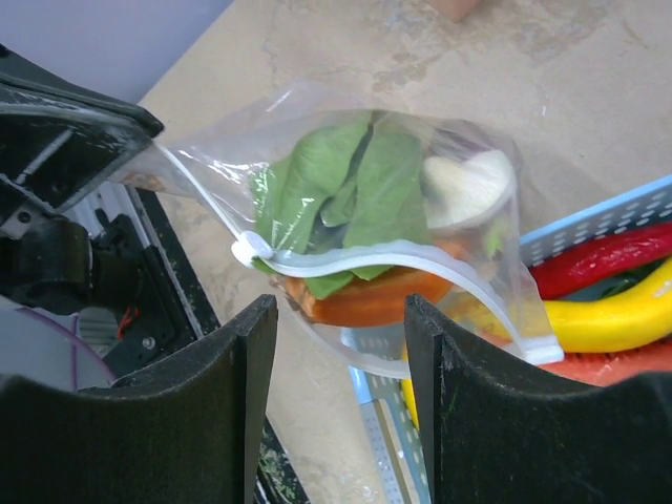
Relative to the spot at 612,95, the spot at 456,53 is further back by 67 mm.
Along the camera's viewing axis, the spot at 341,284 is 175 mm out.
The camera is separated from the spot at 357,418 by 365 mm.
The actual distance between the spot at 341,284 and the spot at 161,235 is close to 414 mm.
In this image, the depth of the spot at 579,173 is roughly 334 mm.
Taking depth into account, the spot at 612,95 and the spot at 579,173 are 73 mm apart.
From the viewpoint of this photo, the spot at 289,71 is 488 mm away.
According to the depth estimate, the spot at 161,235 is 518 mm from the camera.
